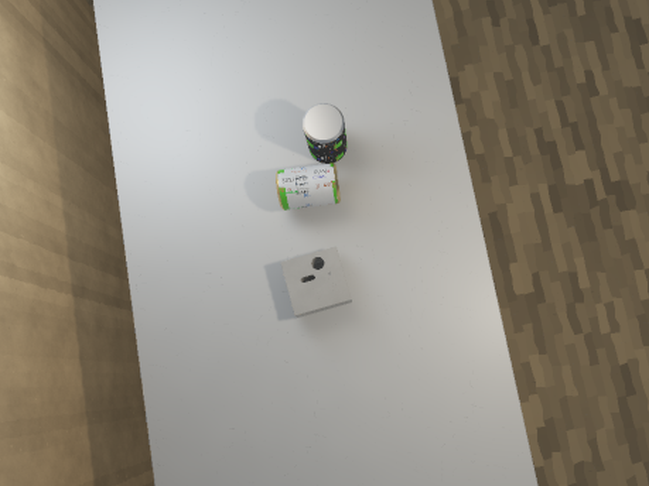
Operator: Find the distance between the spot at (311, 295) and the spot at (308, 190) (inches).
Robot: Roughly 7.4 inches.
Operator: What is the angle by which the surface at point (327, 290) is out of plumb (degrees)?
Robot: Roughly 90°.
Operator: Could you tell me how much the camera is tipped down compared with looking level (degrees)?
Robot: Roughly 76°.
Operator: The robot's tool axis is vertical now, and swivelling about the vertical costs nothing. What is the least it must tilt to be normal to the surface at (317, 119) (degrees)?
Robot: Roughly 0°.
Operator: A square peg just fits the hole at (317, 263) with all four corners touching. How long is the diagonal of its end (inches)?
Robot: Roughly 0.9 inches.
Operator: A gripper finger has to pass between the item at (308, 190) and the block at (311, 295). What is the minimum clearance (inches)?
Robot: Roughly 3.2 inches.
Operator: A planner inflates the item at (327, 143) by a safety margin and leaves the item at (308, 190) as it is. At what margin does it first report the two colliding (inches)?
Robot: Roughly 0.6 inches.
